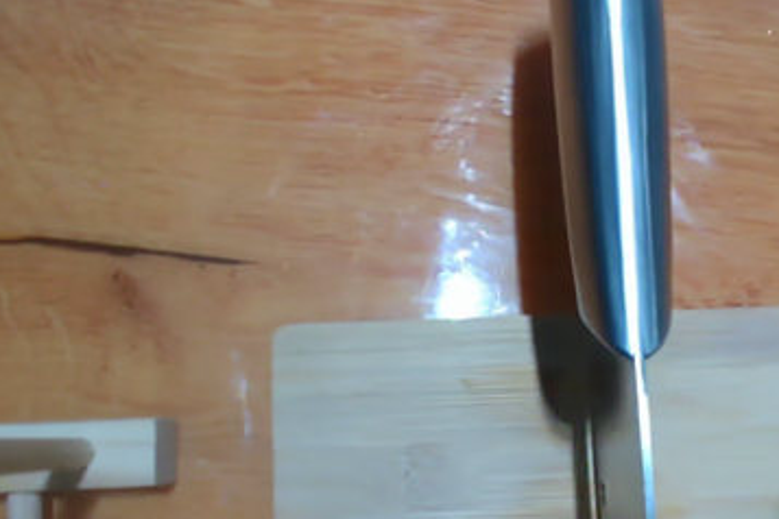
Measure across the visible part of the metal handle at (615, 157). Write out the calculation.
True size ~ 1.9 cm
Edge pixels: (564, 161), (666, 155)
Size in pixels = sqrt((666 - 564)**2 + (161 - 155)**2) = 102 px
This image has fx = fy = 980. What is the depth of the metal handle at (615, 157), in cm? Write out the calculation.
Distance from the camera = focal length * true size / size in pixels = 980 * 1.9 / 102 = 18.3 cm
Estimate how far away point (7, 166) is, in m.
0.304
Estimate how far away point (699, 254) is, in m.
0.304
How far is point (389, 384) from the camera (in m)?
0.280
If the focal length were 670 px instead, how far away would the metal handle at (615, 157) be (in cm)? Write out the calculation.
Distance from the camera = focal length * true size / size in pixels = 670 * 1.9 / 102 = 12.5 cm
